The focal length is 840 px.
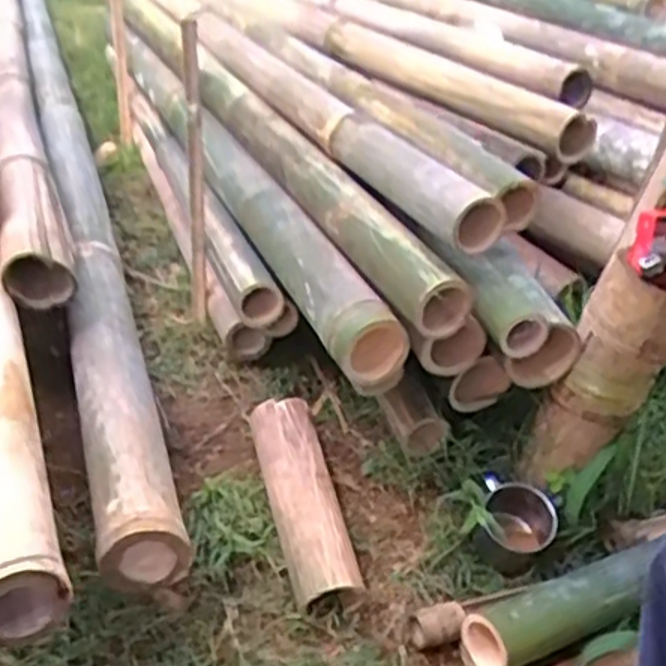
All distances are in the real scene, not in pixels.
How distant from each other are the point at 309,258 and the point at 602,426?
35.3cm

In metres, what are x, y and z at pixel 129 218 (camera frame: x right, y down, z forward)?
(-0.340, -0.192, 1.413)

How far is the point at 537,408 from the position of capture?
2.990 feet

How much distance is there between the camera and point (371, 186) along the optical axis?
0.958 metres

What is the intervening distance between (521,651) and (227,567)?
11.37 inches

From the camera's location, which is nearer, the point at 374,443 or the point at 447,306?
the point at 447,306

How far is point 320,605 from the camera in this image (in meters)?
0.790

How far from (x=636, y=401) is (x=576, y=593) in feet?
0.681

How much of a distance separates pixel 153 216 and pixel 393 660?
903mm

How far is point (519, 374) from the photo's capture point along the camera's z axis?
862 millimetres

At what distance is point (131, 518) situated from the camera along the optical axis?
2.259ft

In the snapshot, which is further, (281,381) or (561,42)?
(561,42)

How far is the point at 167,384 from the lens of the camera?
3.319 ft

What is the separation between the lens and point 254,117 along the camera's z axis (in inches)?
45.22

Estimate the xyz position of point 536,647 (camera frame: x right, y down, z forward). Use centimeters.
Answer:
(19.0, 29.3, 77.9)

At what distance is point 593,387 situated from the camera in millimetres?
860

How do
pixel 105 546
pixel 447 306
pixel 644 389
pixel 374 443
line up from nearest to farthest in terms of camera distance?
pixel 105 546, pixel 447 306, pixel 644 389, pixel 374 443

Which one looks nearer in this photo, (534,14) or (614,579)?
(614,579)

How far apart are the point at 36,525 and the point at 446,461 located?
476mm

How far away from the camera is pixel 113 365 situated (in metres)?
0.889

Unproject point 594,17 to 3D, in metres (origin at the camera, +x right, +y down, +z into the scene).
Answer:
(0.460, -0.555, 1.486)

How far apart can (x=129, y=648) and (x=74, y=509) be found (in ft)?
0.513

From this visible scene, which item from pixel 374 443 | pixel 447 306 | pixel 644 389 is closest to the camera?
pixel 447 306
